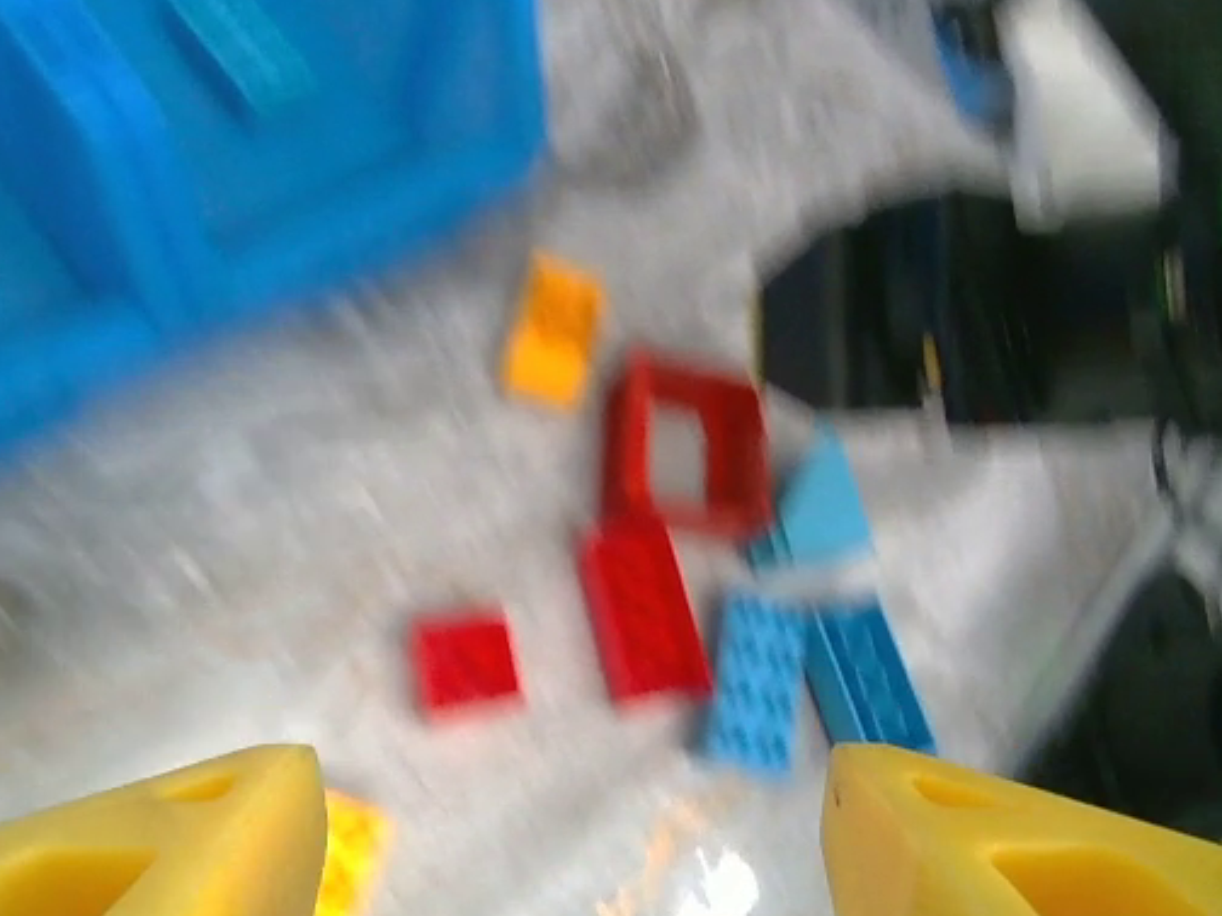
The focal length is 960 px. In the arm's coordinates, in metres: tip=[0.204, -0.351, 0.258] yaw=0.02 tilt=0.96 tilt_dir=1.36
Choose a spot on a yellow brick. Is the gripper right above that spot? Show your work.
Yellow brick: at (551, 347)
Spot straight below the gripper: (341, 881)
Offset right in the picture ≈ 0.059 m
Offset up in the picture ≈ 0.192 m
Picture right, in the arm's axes = (cos(yaw), sin(yaw)) = (cos(0.02), sin(0.02)) = (1.000, 0.020)
Picture up, in the arm's axes = (-sin(yaw), cos(yaw)) = (-0.020, 1.000)
Move = offset right × picture right + offset up × picture up = 0.059 × (1.000, 0.020) + 0.192 × (-0.020, 1.000) = (0.055, 0.193) m
Target = tip + move = (0.204, -0.351) + (0.055, 0.193) = (0.259, -0.158) m
Distance to move = √(0.055² + 0.193²) = 0.201 m
Lined up (within 0.02 m)? 0.201 ≥ 0.02, so no
